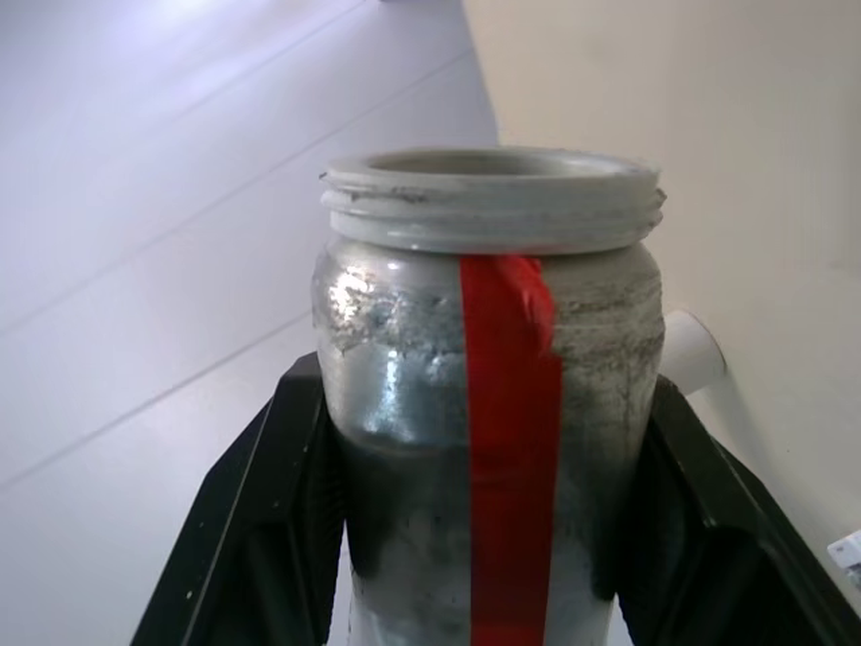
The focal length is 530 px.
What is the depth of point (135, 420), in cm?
79.9
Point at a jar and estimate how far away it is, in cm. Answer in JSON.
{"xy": [417, 214], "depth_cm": 5.6}
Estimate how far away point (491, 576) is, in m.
0.064
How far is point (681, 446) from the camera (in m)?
0.065
